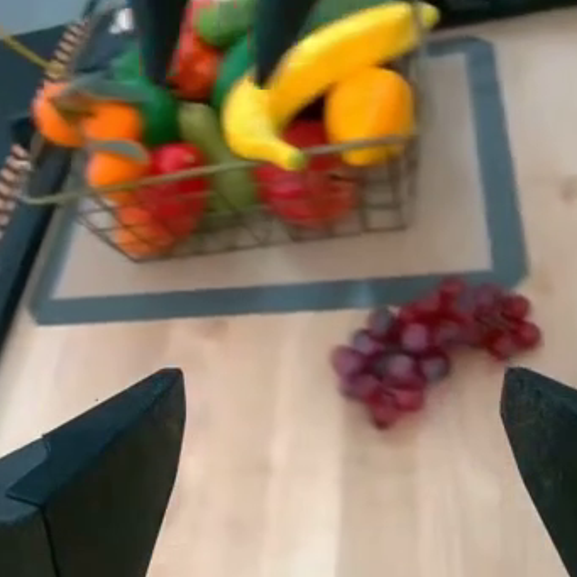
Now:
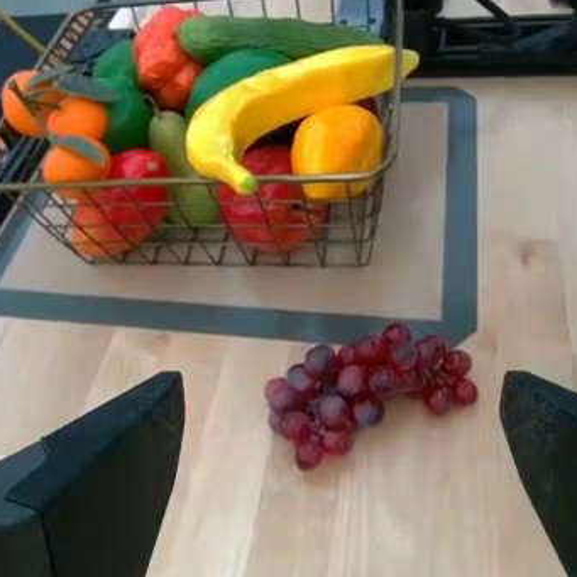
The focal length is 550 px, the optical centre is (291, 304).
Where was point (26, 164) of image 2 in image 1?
[59, 177]
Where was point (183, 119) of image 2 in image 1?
[211, 107]
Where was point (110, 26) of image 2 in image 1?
[111, 30]
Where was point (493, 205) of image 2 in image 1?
[527, 148]
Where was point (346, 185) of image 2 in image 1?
[385, 147]
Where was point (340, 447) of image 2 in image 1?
[413, 404]
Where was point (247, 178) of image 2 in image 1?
[293, 153]
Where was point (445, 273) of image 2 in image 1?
[490, 222]
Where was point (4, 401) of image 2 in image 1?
[80, 404]
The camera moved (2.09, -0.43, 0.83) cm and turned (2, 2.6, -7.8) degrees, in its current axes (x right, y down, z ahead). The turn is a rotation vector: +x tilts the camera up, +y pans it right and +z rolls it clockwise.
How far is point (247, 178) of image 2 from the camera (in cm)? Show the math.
Match in image 1: (293, 153)
Lens distortion: small
Without the rotation = (293, 153) rotated by (-2, -2.6, 7.8) degrees = (287, 173)
Parallax in x = 287 − 247 = 40 px
Pixels from centre = 287 − 291 = -4 px
Depth = (focal length × move right − pixels from centre × move ahead) / parallax = (550 × 2.09 − (-4) × 0.83) / 40 = (1149.5 − (-3.32)) / 40 = 1152.82 / 40 = 28.8 cm
